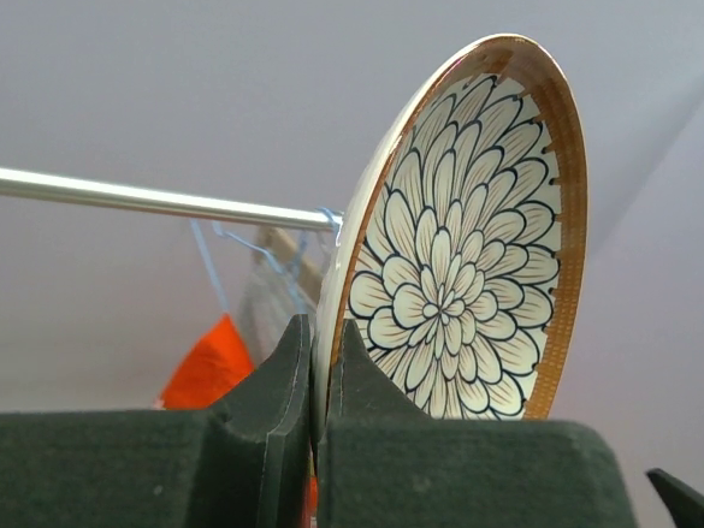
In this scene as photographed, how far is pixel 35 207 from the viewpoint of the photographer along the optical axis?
0.58m

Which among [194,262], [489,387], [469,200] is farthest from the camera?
[194,262]

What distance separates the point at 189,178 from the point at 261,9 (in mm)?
226

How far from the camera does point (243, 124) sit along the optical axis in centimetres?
60.6

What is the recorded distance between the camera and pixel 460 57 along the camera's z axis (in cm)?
13.6

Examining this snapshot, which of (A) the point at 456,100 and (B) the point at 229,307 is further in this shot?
(B) the point at 229,307

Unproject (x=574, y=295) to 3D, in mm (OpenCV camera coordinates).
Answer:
(120, 17, 253)

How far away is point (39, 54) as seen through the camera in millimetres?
497

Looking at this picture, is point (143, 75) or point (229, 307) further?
point (229, 307)

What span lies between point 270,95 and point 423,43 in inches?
8.45

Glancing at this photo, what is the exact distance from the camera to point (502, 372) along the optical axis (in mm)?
247

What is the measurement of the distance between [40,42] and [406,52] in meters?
0.42

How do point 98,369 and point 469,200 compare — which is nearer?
point 469,200

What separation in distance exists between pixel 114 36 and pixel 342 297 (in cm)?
54.4

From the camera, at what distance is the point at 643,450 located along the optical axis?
0.80 m

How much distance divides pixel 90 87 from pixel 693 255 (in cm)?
91.5

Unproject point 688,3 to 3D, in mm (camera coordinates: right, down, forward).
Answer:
(511, -396, 718)

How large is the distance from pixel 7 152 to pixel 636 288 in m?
0.98

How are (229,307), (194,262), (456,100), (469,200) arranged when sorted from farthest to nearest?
1. (229,307)
2. (194,262)
3. (469,200)
4. (456,100)

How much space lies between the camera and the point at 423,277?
0.19 metres

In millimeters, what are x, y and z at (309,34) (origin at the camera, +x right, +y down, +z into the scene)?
(-52, -281, 577)

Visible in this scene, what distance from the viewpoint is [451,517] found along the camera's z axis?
0.03 meters

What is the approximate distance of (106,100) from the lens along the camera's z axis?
54.0 cm
